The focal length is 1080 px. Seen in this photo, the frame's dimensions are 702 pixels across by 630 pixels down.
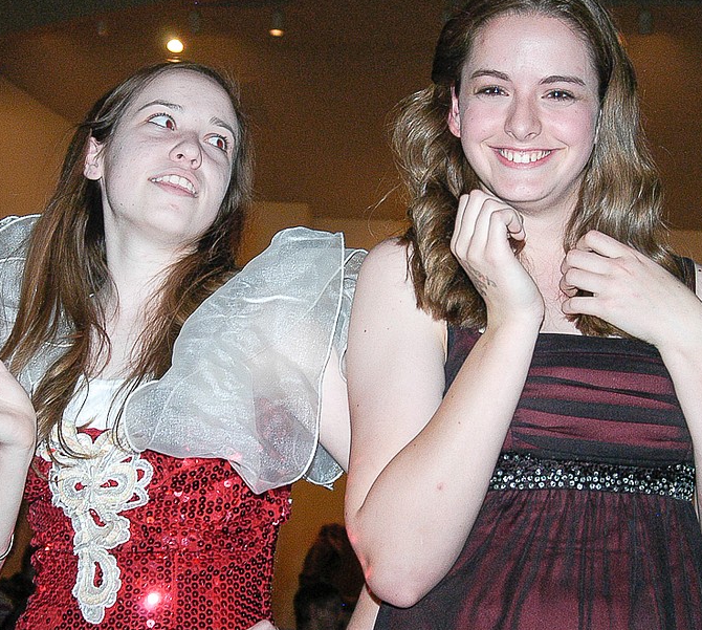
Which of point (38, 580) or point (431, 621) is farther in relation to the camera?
point (38, 580)

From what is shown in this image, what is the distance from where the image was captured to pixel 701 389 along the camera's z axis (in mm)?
1400

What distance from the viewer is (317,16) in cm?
544

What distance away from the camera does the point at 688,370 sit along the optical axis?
1408 millimetres

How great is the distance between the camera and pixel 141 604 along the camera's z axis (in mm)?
1654

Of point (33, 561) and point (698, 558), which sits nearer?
point (698, 558)

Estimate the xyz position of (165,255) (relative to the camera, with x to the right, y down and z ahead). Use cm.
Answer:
(-34, -11, 197)

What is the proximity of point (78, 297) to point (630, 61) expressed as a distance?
1058mm

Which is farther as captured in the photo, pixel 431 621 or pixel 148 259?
pixel 148 259

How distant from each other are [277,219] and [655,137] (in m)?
2.91

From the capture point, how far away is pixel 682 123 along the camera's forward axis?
6564 mm

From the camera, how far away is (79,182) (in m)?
2.16

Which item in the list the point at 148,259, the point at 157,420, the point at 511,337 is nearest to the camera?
the point at 511,337

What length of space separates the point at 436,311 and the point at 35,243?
942 mm

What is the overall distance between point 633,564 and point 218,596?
65 cm

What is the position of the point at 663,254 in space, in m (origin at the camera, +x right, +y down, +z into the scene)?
(0.47, -0.09, 1.65)

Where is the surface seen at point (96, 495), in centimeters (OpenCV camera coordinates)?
(-40, 29, 171)

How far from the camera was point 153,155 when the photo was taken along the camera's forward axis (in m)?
1.91

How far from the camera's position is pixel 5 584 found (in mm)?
4201

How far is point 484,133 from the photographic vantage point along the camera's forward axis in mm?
1537

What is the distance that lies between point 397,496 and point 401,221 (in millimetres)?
662

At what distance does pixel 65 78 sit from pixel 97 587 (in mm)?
5109

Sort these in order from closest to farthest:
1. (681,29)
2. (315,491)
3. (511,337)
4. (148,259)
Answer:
(511,337), (148,259), (681,29), (315,491)
